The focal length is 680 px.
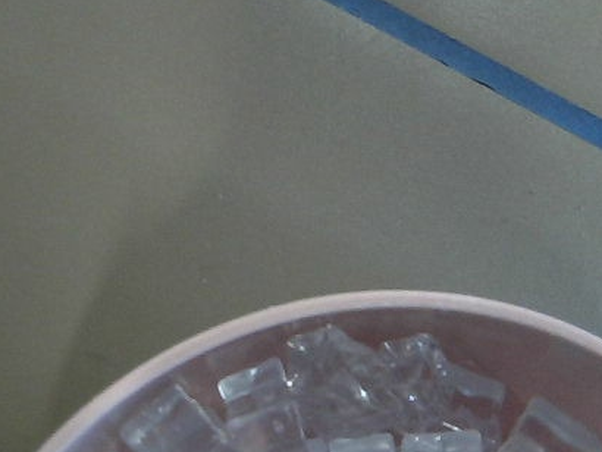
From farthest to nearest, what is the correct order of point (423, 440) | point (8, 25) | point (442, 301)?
point (8, 25)
point (423, 440)
point (442, 301)

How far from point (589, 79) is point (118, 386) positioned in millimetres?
207

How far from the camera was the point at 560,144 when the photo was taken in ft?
0.838

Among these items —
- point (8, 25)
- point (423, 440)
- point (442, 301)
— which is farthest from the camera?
point (8, 25)

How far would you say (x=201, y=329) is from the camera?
0.784 ft

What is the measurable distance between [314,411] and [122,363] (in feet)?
0.259

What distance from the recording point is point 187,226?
0.239 m

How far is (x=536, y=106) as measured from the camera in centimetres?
25.5

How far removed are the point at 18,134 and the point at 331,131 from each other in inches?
4.36

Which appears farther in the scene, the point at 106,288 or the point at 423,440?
the point at 106,288

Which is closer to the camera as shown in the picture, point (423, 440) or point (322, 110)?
point (423, 440)

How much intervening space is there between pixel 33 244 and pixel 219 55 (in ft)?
0.308

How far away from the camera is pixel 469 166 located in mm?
251

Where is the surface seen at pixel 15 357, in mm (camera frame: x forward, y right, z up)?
(231, -99, -46)

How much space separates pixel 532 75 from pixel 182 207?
0.137 m

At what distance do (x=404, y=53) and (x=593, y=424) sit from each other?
139 mm

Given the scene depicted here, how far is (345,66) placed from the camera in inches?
9.74

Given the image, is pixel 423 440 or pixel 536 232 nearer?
pixel 423 440

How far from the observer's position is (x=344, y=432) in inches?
7.66

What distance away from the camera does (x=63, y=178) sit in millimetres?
235

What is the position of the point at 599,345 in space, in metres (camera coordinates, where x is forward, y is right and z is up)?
(0.149, 0.064, -0.026)

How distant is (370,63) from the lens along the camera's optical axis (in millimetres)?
249

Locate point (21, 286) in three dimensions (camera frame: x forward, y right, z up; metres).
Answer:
(0.233, -0.098, -0.021)
